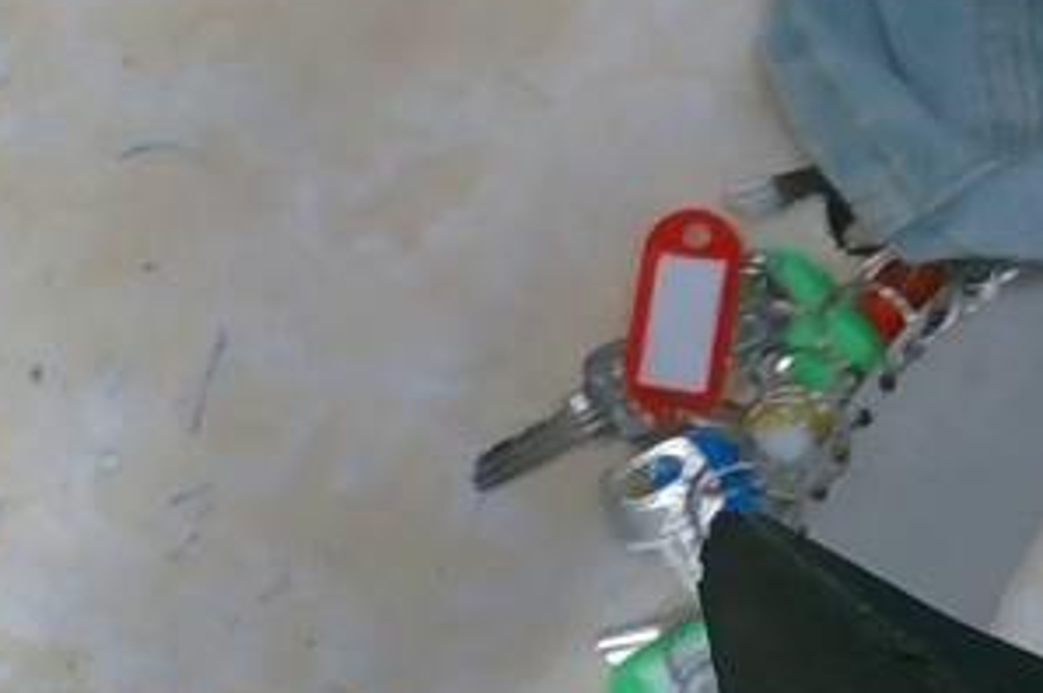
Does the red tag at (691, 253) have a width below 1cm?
No.
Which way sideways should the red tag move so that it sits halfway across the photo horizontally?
Left.
